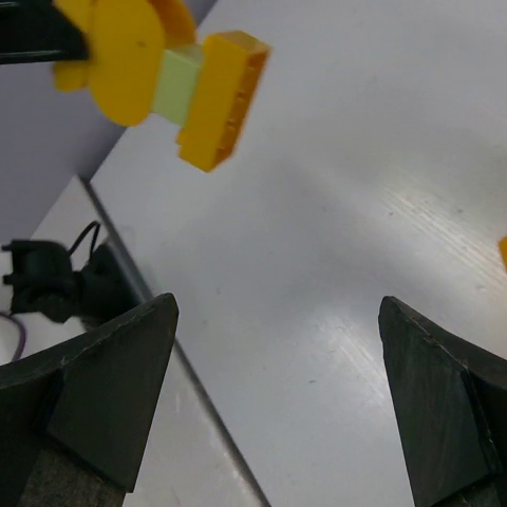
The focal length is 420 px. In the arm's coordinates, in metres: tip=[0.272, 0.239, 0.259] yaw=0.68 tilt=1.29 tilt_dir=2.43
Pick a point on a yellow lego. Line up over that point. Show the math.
Yellow lego: pixel (235, 57)
Where the gripper would land: (444, 362)
Offset right in the image: about -0.014 m
Offset up in the image: about 0.109 m
Image right, in the arm's axes = (cos(yaw), sin(yaw)) = (cos(0.68), sin(0.68)) = (0.778, 0.629)
Image up, in the arm's axes = (-sin(yaw), cos(yaw)) = (-0.629, 0.778)
Move = offset right * image right + offset up * image up = -0.014 * (0.778, 0.629) + 0.109 * (-0.629, 0.778) = (-0.079, 0.076) m
New position = tip + move = (0.272, 0.239) + (-0.079, 0.076) = (0.193, 0.315) m
Distance to move = sqrt((-0.079)^2 + 0.076^2) = 0.110 m
Lined up to begin with (within 0.02 m)? 0.110 >= 0.02, so no
